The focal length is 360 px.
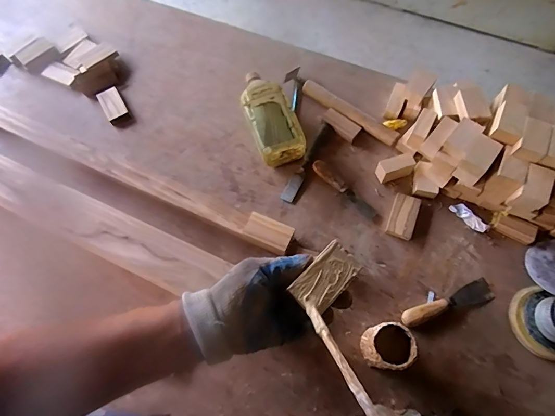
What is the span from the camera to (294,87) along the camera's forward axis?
78.3cm

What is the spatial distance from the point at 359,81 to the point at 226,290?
0.568 metres

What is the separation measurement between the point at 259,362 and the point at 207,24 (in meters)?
0.776

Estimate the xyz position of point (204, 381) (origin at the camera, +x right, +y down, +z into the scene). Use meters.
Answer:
(-0.122, 0.289, 0.593)

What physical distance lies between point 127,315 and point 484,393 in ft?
1.817

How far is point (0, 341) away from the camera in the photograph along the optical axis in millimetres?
314

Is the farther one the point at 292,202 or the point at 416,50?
the point at 416,50

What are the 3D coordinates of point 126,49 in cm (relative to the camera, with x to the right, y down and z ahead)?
(-35.1, -36.9, 82.9)

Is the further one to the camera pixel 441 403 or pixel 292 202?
pixel 292 202

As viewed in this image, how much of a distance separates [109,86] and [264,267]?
0.641 metres

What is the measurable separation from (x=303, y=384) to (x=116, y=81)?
2.416 feet

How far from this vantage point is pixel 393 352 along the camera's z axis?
51.6 cm

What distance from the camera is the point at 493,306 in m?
0.609

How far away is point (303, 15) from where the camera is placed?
1.904 meters

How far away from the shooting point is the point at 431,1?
5.512 ft

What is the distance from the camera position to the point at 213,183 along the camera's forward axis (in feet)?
2.354

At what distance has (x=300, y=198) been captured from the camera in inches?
27.55

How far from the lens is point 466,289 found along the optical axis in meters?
0.622

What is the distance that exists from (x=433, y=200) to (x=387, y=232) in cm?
11.3

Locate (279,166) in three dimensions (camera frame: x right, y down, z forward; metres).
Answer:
(0.004, -0.085, 0.726)

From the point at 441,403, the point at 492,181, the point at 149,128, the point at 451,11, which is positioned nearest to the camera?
the point at 441,403

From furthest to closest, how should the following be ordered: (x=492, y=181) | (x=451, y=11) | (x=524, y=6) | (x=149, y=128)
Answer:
(x=451, y=11) > (x=524, y=6) > (x=149, y=128) > (x=492, y=181)

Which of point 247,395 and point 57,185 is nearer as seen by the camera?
point 247,395
